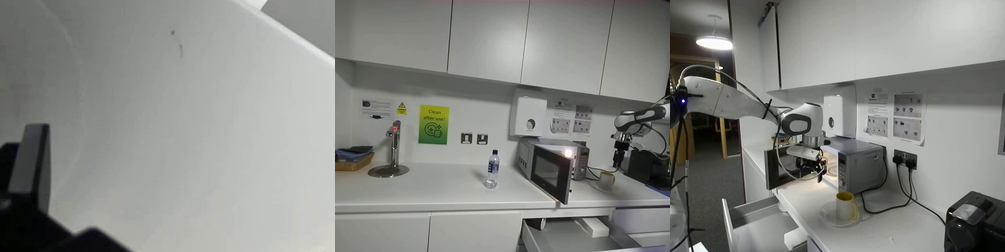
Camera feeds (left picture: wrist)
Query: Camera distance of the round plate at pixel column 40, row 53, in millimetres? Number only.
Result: 337
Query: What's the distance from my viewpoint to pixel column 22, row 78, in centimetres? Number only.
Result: 34.5
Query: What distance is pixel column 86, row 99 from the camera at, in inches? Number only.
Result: 14.2
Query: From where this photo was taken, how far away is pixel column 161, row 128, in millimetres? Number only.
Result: 385
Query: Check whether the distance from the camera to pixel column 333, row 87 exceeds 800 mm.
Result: No
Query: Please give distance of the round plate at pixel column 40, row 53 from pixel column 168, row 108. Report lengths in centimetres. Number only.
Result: 9.0
